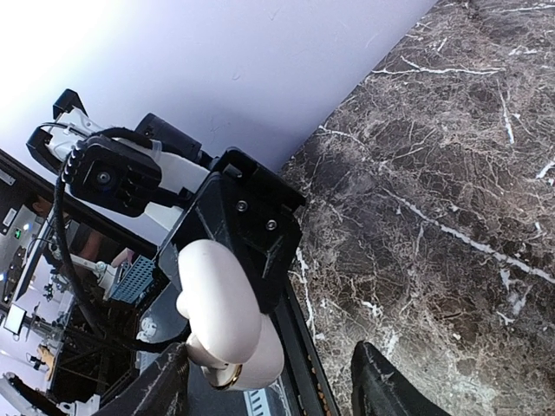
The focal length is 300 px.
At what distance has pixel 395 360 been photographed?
0.237m

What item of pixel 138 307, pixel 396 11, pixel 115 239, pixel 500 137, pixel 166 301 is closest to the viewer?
pixel 500 137

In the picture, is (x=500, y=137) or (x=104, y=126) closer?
(x=500, y=137)

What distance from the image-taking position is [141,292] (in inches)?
34.46

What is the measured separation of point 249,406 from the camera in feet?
1.077

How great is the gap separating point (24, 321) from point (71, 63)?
119.38 inches

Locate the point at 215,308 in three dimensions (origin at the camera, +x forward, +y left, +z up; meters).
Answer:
(0.083, 0.016, -0.029)

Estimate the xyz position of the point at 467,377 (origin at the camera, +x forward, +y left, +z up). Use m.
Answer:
(0.177, -0.161, -0.137)

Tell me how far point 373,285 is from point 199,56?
0.502 meters

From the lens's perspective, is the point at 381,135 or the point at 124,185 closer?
the point at 124,185

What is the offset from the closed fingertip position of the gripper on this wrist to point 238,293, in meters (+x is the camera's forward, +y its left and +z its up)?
(-0.005, 0.010, 0.026)

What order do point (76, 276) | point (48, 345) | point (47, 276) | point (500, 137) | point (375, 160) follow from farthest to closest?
point (47, 276) > point (48, 345) > point (375, 160) > point (500, 137) > point (76, 276)

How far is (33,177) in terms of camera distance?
53.1cm

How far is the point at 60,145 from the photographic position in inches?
11.40

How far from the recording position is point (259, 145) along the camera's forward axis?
0.633m

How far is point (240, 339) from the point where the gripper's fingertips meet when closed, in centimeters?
2.2

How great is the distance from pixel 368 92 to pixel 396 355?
45.2cm

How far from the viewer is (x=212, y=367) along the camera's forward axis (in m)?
0.091

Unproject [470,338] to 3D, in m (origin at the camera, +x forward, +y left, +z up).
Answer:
(0.194, -0.169, -0.109)

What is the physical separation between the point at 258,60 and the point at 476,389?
608 mm

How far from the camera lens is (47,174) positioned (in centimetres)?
54.9

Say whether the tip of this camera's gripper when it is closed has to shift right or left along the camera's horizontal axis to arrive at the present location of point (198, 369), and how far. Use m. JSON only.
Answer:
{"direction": "left", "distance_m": 0.021}

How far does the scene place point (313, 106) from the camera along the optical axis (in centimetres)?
61.1

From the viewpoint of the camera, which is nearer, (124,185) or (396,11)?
(124,185)

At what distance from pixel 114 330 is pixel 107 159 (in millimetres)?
103

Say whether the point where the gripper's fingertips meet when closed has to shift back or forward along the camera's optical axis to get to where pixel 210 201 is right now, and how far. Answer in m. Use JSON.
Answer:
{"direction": "forward", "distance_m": 0.064}

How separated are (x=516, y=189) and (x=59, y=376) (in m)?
3.455
